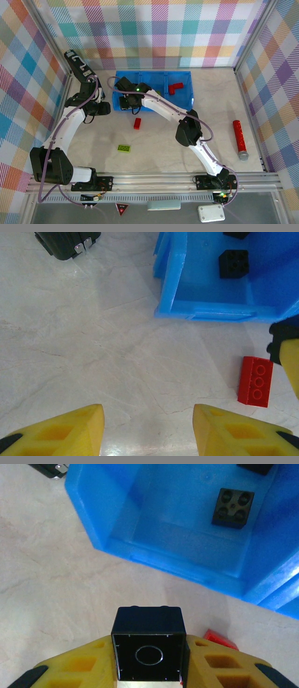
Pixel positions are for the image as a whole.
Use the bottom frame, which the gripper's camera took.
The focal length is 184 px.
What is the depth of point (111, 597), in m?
0.236
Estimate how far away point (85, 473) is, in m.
0.123
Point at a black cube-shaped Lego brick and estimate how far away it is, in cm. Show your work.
Position in the image: (148, 641)
Opposite edges: (113, 643), (185, 643)
Size in pixels = 185 - 113 = 72 px
Actual size: about 3.2 cm
Depth = focal length * actual size / size in pixels = 184 * 3.2 / 72 = 8.2 cm
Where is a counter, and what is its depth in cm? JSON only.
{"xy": [42, 581], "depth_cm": 26.2}
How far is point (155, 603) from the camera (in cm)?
22.1
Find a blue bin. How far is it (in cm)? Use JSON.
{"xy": [87, 506], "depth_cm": 13.5}
